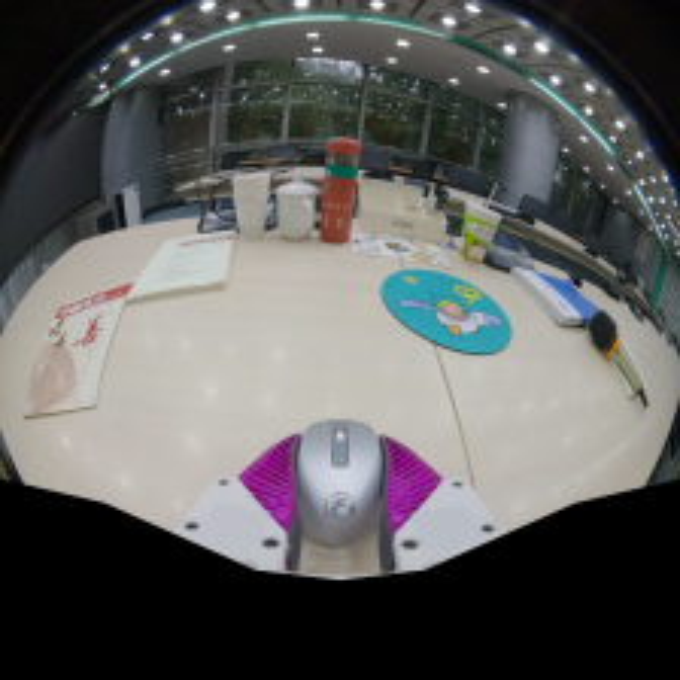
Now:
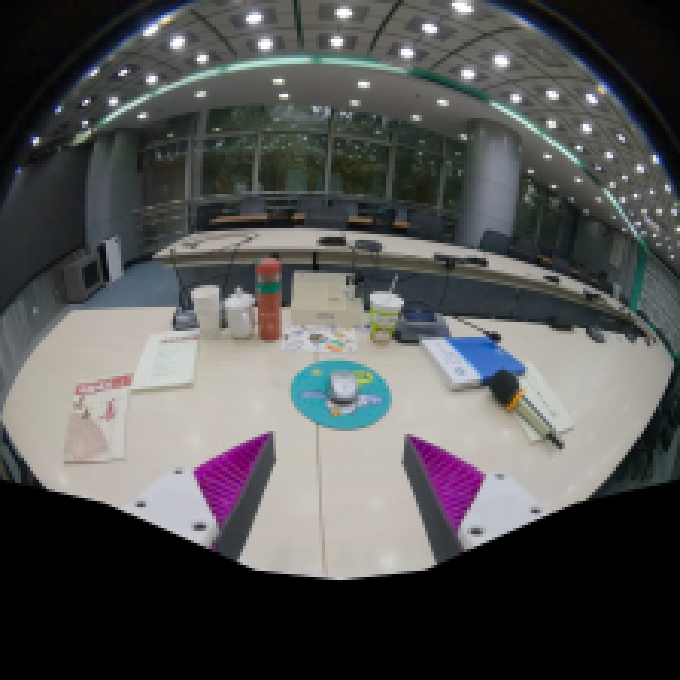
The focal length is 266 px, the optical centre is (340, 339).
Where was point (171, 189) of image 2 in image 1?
[193, 142]
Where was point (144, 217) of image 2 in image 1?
[164, 165]
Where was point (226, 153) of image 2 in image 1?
[251, 107]
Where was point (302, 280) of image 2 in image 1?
[368, 187]
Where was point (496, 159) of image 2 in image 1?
[535, 130]
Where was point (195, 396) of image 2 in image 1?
[228, 300]
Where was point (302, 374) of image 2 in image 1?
[392, 280]
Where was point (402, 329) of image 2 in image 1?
[491, 252]
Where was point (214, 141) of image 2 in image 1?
[240, 93]
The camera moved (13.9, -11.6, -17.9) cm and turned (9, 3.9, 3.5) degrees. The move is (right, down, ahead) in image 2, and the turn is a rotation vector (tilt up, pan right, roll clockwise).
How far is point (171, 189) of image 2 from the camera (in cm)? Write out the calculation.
In image 1: (193, 142)
Lens distortion: too large to triangulate
Depth ≈ 385.8 cm
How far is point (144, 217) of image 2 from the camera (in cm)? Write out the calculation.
In image 1: (164, 165)
Lens distortion: too large to triangulate
Depth ≈ 389.1 cm
